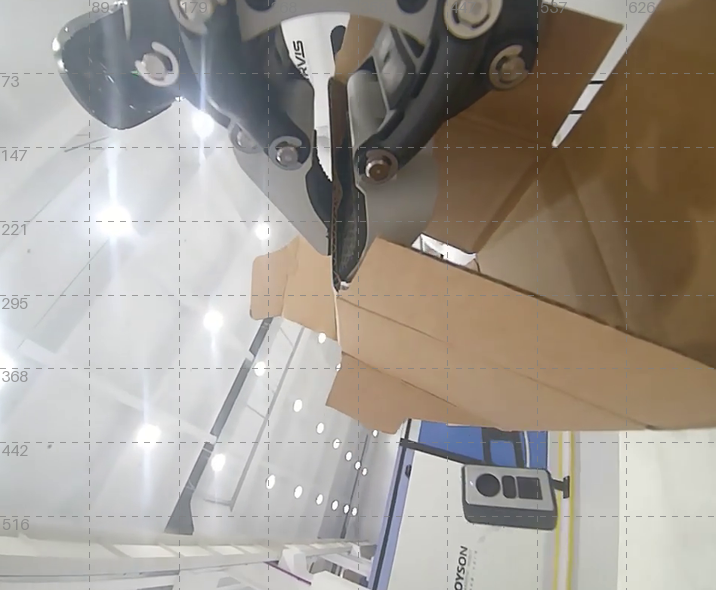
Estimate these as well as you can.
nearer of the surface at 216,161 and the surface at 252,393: The surface at 216,161
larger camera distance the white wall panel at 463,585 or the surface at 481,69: The white wall panel at 463,585
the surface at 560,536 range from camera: 2.5 meters
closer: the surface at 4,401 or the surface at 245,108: The surface at 245,108
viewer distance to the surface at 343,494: 8.1 meters
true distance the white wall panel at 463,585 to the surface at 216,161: 5.4 meters
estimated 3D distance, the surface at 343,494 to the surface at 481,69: 9.0 meters
